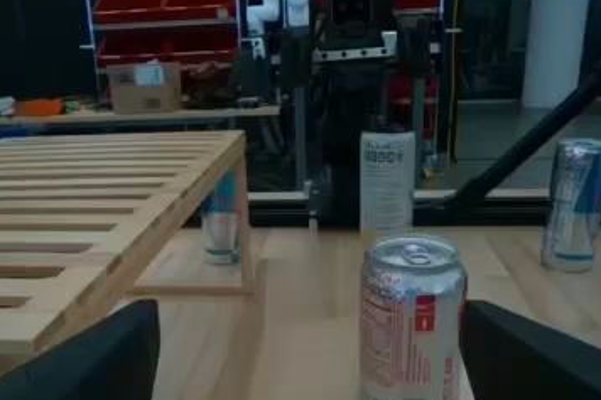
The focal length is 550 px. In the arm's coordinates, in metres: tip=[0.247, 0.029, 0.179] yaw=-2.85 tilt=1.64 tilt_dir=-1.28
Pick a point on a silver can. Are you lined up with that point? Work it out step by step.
Silver can: at (411, 338)
Spot straight below the gripper: below the image
Error right in the image ≈ 0.067 m
Error up in the image ≈ 0.195 m
Image right, in the arm's axes = (cos(yaw), sin(yaw)) = (cos(-2.85), sin(-2.85)) = (-0.958, -0.287)
Image up, in the arm's axes = (-sin(yaw), cos(yaw)) = (0.287, -0.958)
Move = error right * image right + error up * image up = 0.067 * (-0.958, -0.287) + 0.195 * (0.287, -0.958) = (-0.008, -0.206) m
New position = tip + move = (0.247, 0.029) + (-0.008, -0.206) = (0.239, -0.177) m
Distance to move = sqrt((-0.008)^2 + (-0.206)^2) = 0.206 m
Lined up (within 0.02 m)? 0.206 >= 0.02, so no
